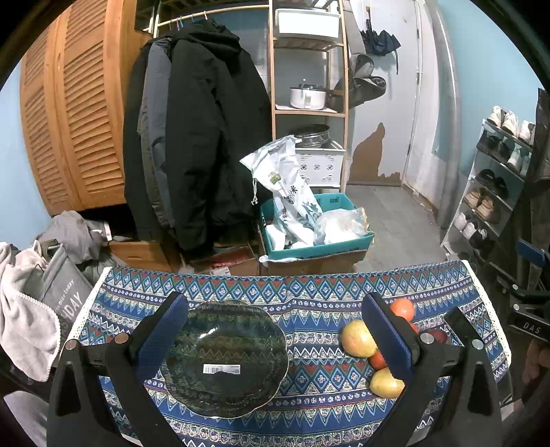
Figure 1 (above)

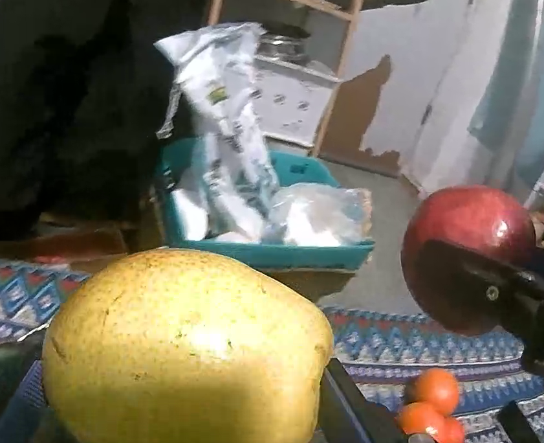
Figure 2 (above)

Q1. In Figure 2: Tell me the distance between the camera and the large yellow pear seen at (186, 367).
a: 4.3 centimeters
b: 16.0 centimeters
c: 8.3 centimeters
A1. c: 8.3 centimeters

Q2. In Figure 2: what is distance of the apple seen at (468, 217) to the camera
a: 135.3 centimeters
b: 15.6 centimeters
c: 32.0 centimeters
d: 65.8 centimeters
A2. b: 15.6 centimeters

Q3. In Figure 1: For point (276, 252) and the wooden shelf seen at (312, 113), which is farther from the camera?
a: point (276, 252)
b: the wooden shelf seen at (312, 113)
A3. b: the wooden shelf seen at (312, 113)

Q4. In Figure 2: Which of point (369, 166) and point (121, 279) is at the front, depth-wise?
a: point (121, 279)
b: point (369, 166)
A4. a: point (121, 279)

